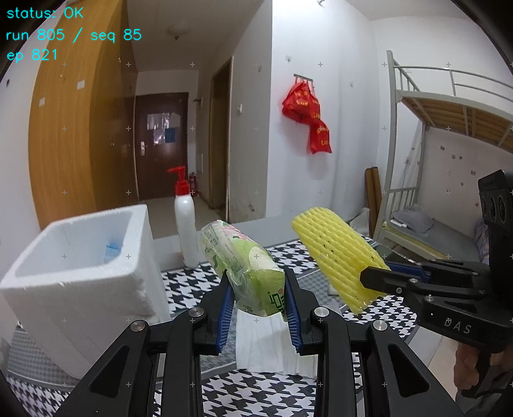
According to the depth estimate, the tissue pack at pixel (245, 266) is 10.7 centimeters from the camera.
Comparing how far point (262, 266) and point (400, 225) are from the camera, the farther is point (400, 225).
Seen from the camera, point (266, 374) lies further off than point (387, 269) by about 5.5 centimeters.
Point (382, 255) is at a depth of 41.4 centimeters.
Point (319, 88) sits 135.5 centimeters from the camera.
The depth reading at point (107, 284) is 10.4 centimeters.
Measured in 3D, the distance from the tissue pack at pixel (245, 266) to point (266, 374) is 17.5 centimeters.
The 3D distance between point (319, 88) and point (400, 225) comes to 133.2 centimeters.
